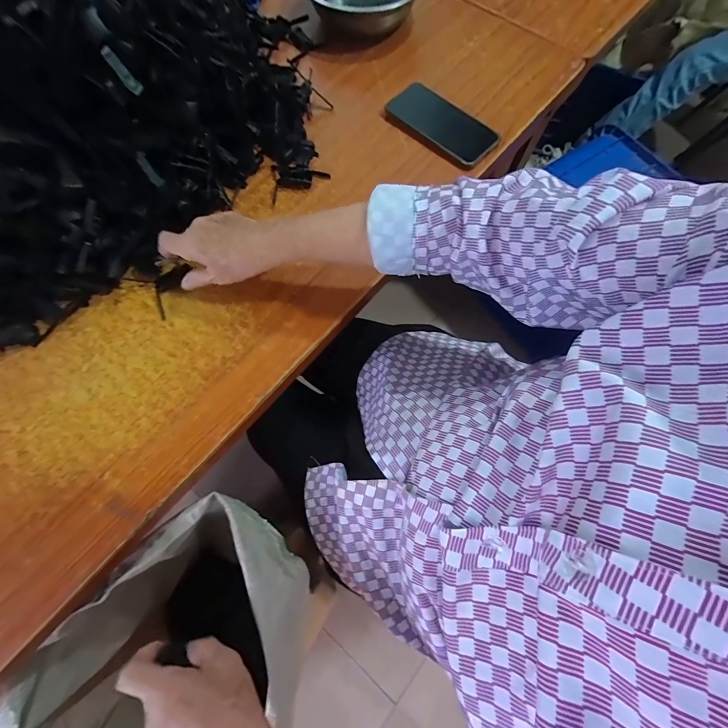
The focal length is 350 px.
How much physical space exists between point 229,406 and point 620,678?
1.188 feet

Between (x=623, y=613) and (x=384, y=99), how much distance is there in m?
0.647

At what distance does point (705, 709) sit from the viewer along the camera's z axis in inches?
5.17

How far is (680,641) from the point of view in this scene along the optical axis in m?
0.136

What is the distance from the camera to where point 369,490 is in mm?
333

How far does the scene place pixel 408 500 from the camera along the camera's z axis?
0.291m

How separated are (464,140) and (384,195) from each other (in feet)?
0.856

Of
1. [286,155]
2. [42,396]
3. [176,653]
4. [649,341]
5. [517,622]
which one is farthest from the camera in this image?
[286,155]

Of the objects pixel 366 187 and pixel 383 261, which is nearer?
pixel 383 261

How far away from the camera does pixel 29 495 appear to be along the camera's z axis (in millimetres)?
355

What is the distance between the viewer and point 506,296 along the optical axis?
0.991 feet

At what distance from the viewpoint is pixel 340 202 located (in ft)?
1.578

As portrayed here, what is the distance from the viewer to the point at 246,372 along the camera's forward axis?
39.6cm

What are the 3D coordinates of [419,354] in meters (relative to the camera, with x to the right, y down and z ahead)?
(0.072, -0.012, 0.454)

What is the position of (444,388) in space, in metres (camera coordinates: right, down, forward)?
(0.085, 0.025, 0.364)

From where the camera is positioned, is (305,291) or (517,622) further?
(305,291)

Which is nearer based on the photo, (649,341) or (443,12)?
(649,341)

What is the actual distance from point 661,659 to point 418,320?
3.104 ft

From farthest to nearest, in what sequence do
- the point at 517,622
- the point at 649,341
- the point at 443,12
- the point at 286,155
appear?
the point at 443,12 → the point at 286,155 → the point at 517,622 → the point at 649,341

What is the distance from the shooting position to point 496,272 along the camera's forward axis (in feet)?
0.984

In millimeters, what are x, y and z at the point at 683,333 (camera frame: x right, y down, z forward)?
(164, -15, 179)

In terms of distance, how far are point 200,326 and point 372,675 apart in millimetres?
860

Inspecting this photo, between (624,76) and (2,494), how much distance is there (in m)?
1.513
